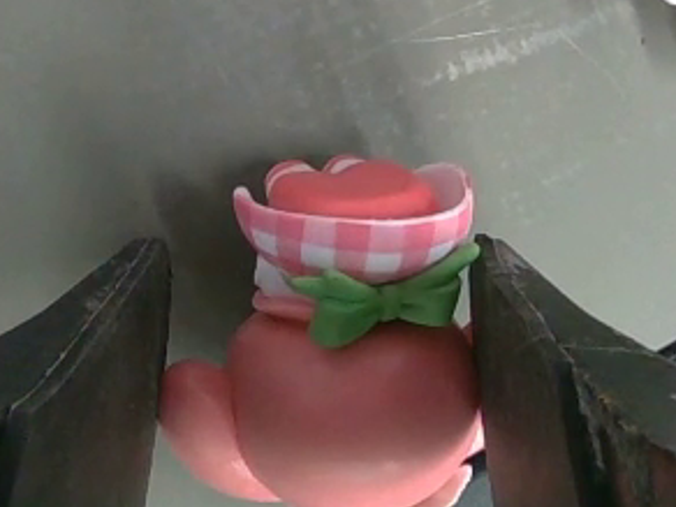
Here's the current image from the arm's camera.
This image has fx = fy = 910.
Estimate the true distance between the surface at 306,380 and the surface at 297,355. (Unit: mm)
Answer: 4 mm
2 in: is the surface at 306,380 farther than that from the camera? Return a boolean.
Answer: true
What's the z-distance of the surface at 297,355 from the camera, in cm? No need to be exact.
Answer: 13 cm
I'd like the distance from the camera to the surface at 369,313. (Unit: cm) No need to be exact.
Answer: 13 cm
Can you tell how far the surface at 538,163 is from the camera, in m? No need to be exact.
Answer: 0.17 m
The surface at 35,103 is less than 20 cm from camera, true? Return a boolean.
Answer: true
